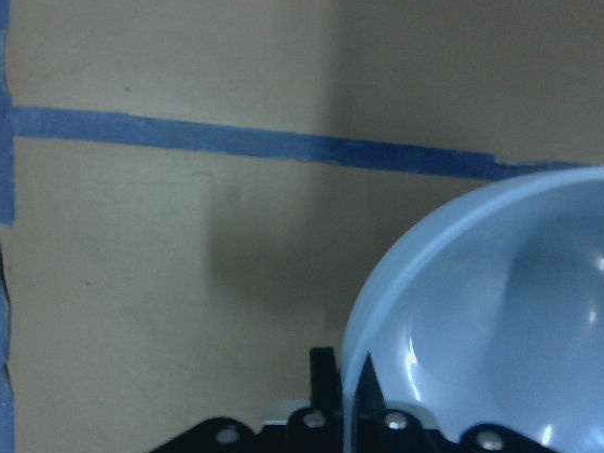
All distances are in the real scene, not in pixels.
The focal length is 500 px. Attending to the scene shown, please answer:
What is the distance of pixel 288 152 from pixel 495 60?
80 millimetres

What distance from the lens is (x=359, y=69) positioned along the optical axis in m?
0.175

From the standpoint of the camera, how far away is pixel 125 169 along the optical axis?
178 mm

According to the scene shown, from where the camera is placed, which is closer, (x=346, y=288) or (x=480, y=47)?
(x=480, y=47)

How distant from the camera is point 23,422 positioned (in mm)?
203

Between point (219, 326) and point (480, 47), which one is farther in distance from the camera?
point (219, 326)

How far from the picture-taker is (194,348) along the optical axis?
0.651 ft

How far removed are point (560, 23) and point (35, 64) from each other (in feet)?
0.595

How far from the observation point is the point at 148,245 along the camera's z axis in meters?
0.186

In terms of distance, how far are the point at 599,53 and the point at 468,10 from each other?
0.166 feet

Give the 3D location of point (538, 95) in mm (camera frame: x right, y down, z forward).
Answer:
(85, -47, 182)

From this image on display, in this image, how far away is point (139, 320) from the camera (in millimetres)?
194

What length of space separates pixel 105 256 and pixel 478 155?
0.144m

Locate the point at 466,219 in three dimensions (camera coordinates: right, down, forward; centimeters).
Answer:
(5.2, -0.2, 15.9)

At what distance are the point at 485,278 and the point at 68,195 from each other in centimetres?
15.3

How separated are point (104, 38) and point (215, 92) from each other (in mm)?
41

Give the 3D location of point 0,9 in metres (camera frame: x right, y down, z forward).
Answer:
(-0.100, -0.072, 0.161)

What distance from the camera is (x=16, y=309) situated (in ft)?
0.622

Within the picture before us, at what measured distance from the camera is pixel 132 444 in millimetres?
209

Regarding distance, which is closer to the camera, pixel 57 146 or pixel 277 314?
pixel 57 146

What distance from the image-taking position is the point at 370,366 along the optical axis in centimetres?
15.2
